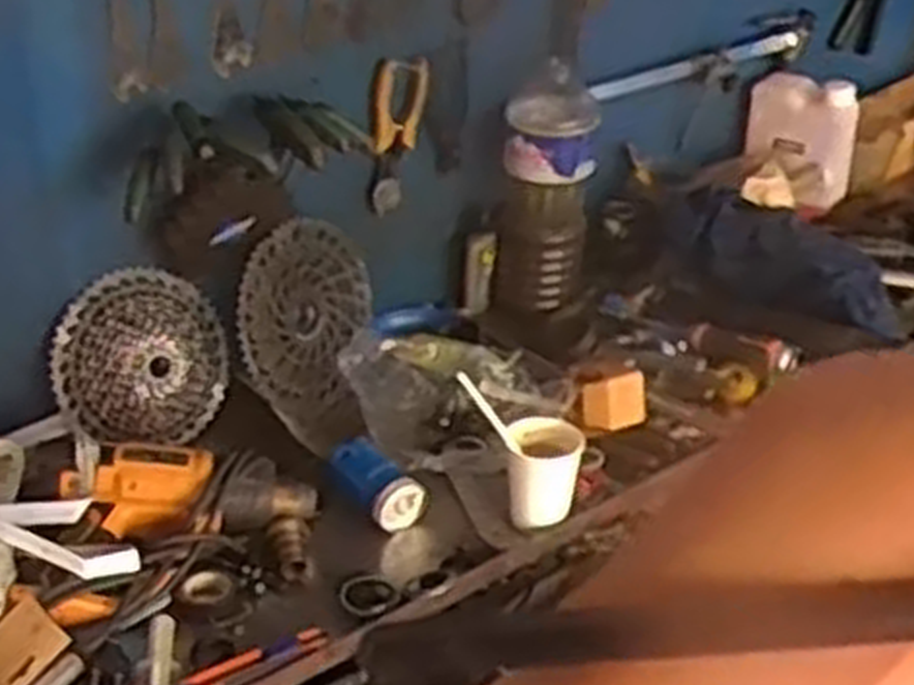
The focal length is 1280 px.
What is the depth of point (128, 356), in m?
1.308
